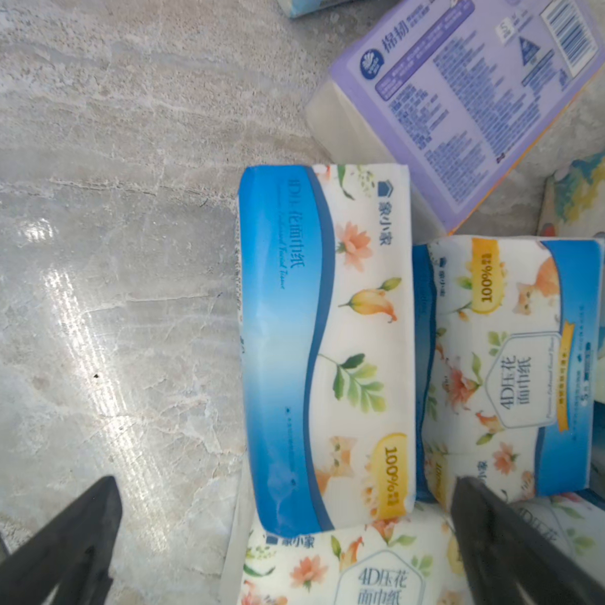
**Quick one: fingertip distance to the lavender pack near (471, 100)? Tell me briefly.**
0.191 meters.

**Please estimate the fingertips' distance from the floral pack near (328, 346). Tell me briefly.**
Something like 0.052 meters.

